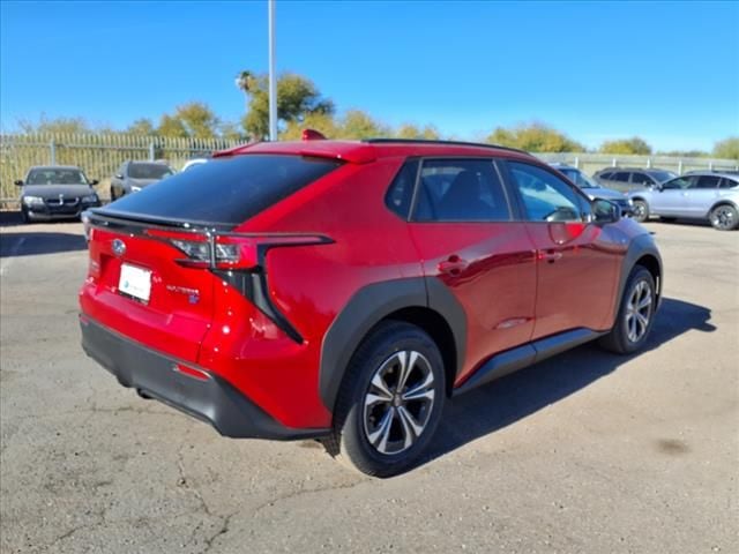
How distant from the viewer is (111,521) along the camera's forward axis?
2.75 metres

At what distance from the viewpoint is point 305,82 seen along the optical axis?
45.8 m

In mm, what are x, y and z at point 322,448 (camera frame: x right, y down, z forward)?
(-272, 999, 3469)

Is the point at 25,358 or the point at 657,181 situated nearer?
the point at 25,358

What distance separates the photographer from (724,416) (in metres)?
4.06

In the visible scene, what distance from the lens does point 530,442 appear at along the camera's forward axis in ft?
11.8

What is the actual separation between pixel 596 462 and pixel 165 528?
2.31 metres

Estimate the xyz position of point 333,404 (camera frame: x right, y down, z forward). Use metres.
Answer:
(-0.18, 0.62, 2.87)

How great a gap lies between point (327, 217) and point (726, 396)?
3459mm

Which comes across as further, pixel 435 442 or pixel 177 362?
pixel 435 442

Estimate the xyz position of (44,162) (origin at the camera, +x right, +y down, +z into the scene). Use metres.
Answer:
(-10.83, -3.83, 19.83)

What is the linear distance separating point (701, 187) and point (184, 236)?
720 inches

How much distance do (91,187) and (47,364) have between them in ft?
40.1

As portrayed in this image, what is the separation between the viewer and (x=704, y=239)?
1437 centimetres

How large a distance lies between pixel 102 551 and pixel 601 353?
421cm

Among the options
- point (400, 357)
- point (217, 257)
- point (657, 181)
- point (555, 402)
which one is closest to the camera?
point (217, 257)

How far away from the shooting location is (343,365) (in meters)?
2.83

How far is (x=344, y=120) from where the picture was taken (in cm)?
3966

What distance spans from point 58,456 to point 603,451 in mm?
3109

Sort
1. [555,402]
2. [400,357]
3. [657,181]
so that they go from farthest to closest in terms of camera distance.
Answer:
[657,181] → [555,402] → [400,357]

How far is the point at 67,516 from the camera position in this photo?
2.77 m

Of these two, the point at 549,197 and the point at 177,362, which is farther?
the point at 549,197

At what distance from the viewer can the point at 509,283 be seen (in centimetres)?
363
